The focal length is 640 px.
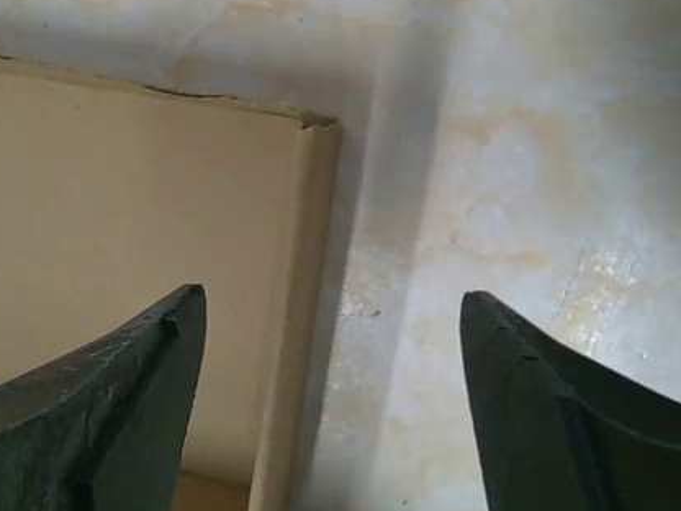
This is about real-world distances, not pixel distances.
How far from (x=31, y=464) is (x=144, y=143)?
23.8 cm

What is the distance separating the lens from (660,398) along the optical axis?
0.275 feet

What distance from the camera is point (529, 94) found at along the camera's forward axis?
0.251 m

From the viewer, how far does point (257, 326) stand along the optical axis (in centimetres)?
29.6

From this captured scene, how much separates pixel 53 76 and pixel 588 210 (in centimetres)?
24.1

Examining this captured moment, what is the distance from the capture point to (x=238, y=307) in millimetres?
296

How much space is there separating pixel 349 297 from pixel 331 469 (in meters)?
0.084

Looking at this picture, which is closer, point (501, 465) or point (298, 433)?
point (501, 465)

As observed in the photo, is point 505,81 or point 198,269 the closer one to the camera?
point 505,81

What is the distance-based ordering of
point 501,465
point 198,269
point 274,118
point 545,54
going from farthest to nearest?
point 198,269 → point 274,118 → point 545,54 → point 501,465

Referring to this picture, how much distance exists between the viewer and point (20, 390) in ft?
0.283

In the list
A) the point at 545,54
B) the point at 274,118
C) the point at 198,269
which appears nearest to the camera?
the point at 545,54

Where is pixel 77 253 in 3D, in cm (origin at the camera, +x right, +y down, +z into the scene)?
(-12.5, -0.1, 30.5)

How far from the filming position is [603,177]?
0.253m

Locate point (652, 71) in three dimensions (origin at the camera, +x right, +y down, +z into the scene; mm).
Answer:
(120, -71, 241)

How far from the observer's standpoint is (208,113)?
0.912ft

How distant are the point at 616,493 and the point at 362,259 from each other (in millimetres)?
214

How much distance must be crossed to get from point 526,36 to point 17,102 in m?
0.230

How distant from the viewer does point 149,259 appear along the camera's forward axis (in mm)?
299

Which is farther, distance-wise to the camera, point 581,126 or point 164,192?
point 164,192

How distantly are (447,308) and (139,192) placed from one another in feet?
0.485

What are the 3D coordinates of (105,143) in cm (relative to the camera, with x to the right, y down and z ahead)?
(-10.7, -5.1, 29.0)

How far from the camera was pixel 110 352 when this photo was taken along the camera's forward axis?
0.100 metres
